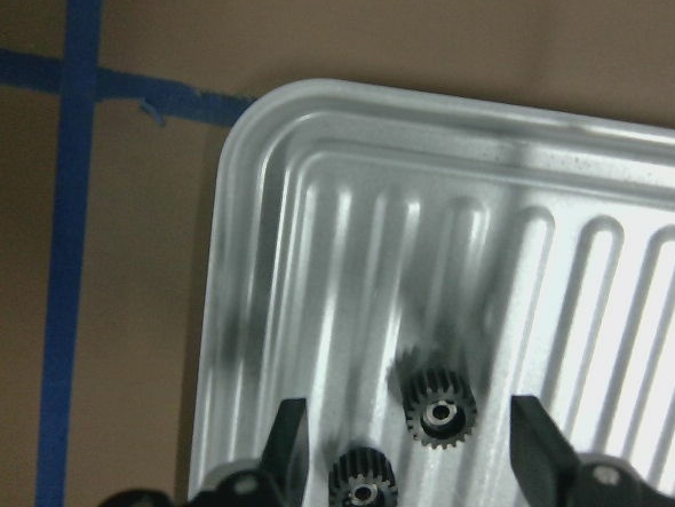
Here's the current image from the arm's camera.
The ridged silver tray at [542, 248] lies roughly 6.6 cm from the fingertips.
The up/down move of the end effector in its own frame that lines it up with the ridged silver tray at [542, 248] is 5.2 cm up.
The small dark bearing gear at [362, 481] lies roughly 2.3 cm from the fingertips.
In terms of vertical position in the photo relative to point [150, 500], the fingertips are further up.
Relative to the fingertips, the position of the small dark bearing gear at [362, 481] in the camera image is lower.
